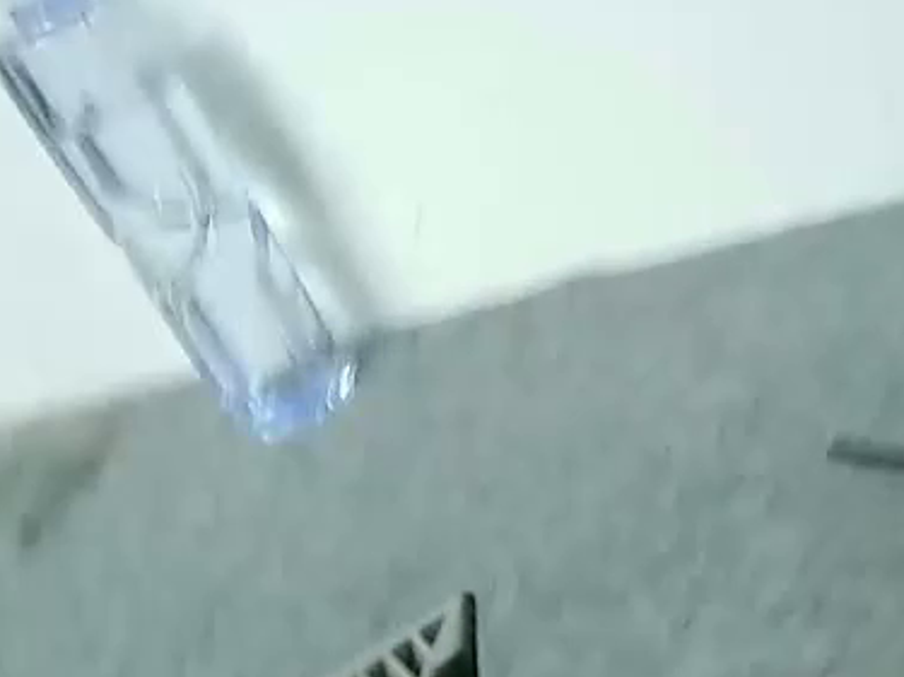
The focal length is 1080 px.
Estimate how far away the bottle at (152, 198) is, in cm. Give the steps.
True size ≈ 7.2 cm
Opposite edges: (104, 232), (235, 142)
Apparent size = √((235 − 104)² + (232 − 142)²) = 159 px
Depth = focal length × true size ÷ apparent size = 1080 × 7.2 ÷ 159 = 48.9 cm
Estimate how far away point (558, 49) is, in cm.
48.3
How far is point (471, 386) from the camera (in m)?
0.503
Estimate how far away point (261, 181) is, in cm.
52.5
